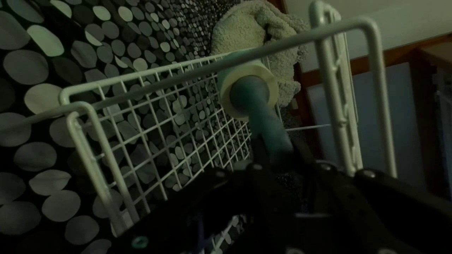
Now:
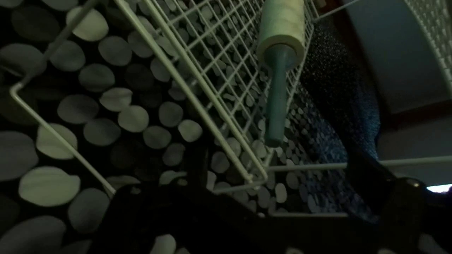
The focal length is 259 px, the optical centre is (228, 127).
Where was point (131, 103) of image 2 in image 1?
[64, 188]
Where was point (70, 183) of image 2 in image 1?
out of view
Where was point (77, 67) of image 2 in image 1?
[18, 144]
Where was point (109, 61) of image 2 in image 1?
[58, 142]
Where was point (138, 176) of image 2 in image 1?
out of view
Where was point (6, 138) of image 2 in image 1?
out of view
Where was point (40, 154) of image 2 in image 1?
out of view
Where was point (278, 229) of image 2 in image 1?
on the gripper
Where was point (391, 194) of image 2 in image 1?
on the gripper
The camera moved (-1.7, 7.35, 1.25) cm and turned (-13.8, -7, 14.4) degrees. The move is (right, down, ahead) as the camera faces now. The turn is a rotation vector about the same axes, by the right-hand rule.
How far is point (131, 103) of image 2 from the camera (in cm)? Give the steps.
Same point in image 1: (64, 188)
Lens distortion: small
Without the rotation = (64, 188) rotated by (13.8, 7, -14.4) degrees = (121, 154)
Parallax in y = 154 - 103 = 51 px
Pixels from centre = 154 - 127 = 27 px
Depth = (focal length * move down - pixels from centre * move ahead) / parallax = (259 * 7.35 - 27 * 1.25) / 51 = (1903.65 - 33.75) / 51 = 1869.9 / 51 = 36.7 cm
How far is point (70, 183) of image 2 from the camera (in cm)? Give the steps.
Same point in image 1: out of view, so can't triangulate
Estimated depth ~ 28.5 cm
